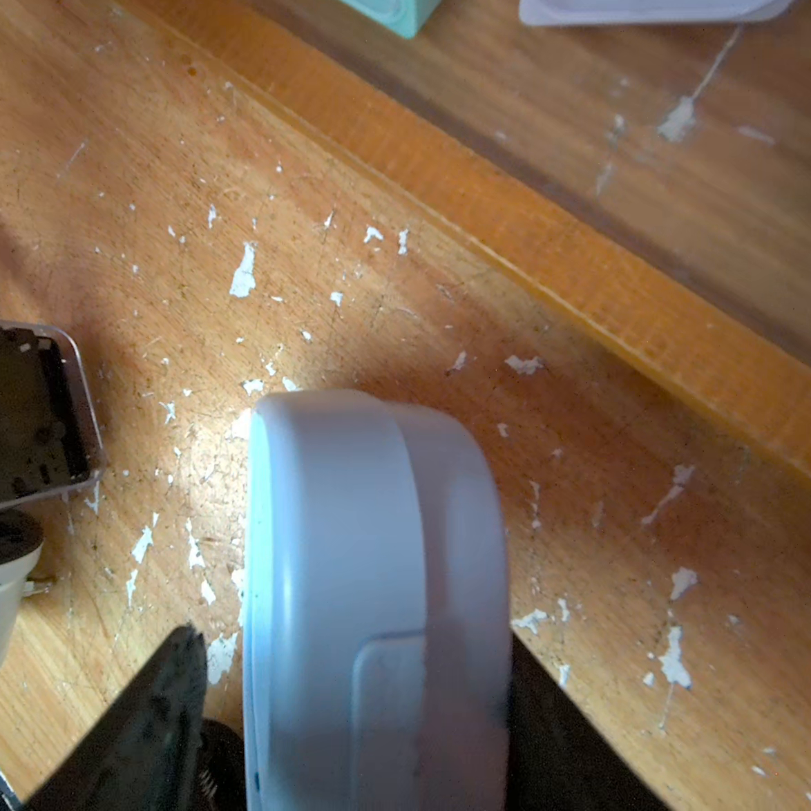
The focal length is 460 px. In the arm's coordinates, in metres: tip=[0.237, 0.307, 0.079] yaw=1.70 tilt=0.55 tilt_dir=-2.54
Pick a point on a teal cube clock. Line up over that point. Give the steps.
Teal cube clock: pixel (401, 18)
Where the gripper would land: (394, 550)
Offset right in the picture ≈ 0.006 m
Offset up in the picture ≈ 0.149 m
Picture right, in the arm's axes = (cos(yaw), sin(yaw)) = (cos(1.70), sin(1.70)) = (-0.129, 0.992)
Picture up, in the arm's axes = (-sin(yaw), cos(yaw)) = (-0.992, -0.129)
Move = offset right · picture right + offset up · picture up = 0.006 · (-0.129, 0.992) + 0.149 · (-0.992, -0.129) = (-0.149, -0.013) m
New position = tip + move = (0.237, 0.307) + (-0.149, -0.013) = (0.088, 0.294) m
Distance to move = √((-0.149)² + (-0.013)²) = 0.150 m
Lined up already (within 0.02 m)? 0.150 ≥ 0.02, so no
